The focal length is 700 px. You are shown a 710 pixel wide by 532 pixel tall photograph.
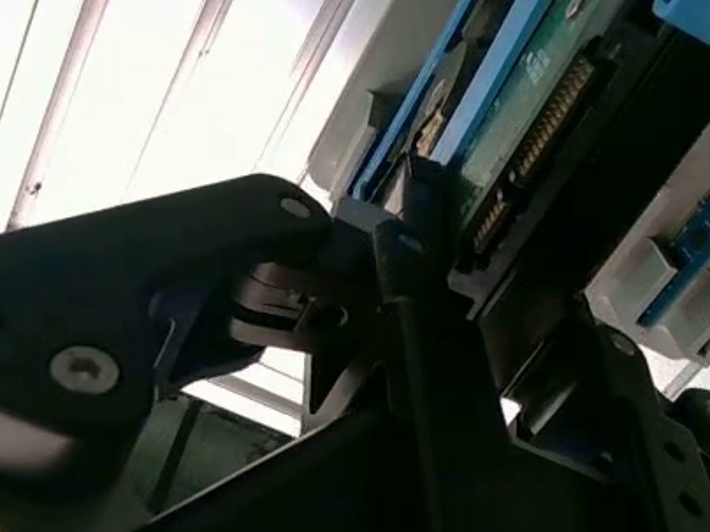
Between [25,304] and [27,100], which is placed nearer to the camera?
[25,304]

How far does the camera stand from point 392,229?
118 millimetres

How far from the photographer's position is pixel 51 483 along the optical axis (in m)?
0.067

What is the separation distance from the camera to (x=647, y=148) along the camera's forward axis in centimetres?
10.7

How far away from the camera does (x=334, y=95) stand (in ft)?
0.945

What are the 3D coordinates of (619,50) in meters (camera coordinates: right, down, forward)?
(0.041, -0.034, 0.105)

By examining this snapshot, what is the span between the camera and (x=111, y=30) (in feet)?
0.927

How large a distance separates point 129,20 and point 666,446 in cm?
25.8

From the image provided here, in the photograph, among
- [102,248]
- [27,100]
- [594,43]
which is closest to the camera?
[102,248]

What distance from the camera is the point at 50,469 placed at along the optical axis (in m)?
0.067

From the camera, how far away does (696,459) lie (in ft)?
0.299

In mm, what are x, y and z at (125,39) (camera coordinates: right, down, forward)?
(-89, -89, 283)

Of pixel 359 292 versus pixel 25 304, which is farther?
pixel 359 292

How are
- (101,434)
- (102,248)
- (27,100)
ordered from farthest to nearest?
1. (27,100)
2. (102,248)
3. (101,434)

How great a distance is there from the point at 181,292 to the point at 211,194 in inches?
0.73

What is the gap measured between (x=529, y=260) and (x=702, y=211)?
207 millimetres

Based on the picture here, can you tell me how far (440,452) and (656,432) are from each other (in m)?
0.038

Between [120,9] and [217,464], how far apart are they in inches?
54.30

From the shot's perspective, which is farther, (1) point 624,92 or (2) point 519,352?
(2) point 519,352

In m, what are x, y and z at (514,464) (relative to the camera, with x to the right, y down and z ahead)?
(0.018, 0.023, 0.078)

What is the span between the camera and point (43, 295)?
0.077m

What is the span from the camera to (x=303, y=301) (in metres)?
0.110
